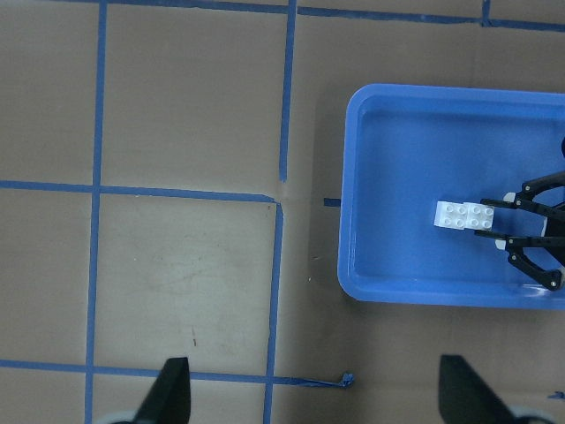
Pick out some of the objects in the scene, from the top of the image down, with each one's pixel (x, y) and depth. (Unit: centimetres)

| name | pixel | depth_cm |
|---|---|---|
| blue plastic tray | [409, 148] | 52.6 |
| white toy brick | [448, 215] | 51.1 |

